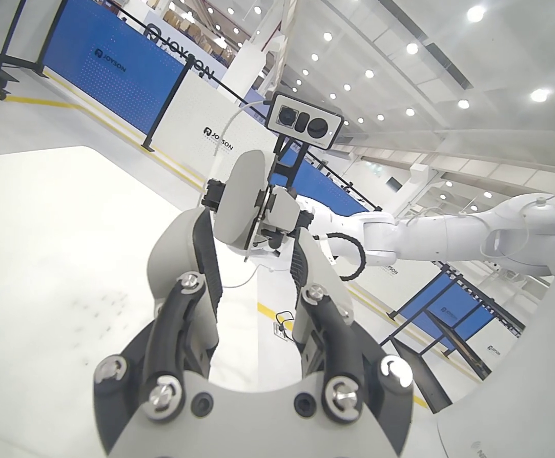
measured depth of pixel (197, 178) = 3.21 m
measured depth of pixel (92, 77) = 2.64 m
measured depth of pixel (449, 81) = 4.24 m
measured depth of pixel (9, 23) = 1.87 m
measured depth of pixel (409, 278) = 3.99 m
measured depth of pixel (356, 294) = 3.96 m
pixel (65, 257) distance from viewpoint = 0.32 m
pixel (9, 23) ↔ pixel (356, 294) distance = 5.26 m
